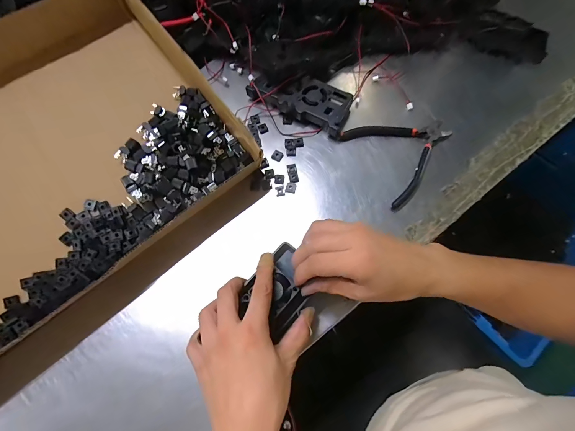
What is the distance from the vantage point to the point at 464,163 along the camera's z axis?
1.224 ft

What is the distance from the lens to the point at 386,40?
429mm

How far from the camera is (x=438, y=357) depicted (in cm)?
44.3

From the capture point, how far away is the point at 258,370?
0.730 feet

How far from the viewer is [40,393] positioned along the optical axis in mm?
305

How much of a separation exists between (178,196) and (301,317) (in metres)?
0.202

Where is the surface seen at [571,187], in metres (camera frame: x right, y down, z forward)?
(0.937, -0.093, 0.910)

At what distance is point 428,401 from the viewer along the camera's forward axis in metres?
0.353

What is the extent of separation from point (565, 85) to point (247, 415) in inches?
23.32

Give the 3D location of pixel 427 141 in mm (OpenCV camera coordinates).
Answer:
(192, -102, 378)

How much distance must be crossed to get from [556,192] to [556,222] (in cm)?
10.7

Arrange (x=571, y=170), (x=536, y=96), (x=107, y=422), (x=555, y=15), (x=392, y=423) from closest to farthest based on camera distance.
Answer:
1. (x=107, y=422)
2. (x=392, y=423)
3. (x=536, y=96)
4. (x=555, y=15)
5. (x=571, y=170)

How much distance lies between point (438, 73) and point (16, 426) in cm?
70.4

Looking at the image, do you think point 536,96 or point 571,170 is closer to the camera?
point 536,96

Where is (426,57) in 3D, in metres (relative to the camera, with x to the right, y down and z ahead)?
(0.216, -0.245, 0.429)

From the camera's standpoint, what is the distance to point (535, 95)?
1.308 ft

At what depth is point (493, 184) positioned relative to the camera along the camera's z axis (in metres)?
0.364

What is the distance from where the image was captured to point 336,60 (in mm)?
435

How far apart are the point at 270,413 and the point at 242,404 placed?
23 millimetres

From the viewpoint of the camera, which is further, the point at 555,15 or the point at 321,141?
the point at 555,15

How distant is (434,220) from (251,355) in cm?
26.8

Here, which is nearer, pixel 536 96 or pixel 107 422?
pixel 107 422

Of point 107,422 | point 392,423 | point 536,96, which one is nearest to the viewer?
point 107,422
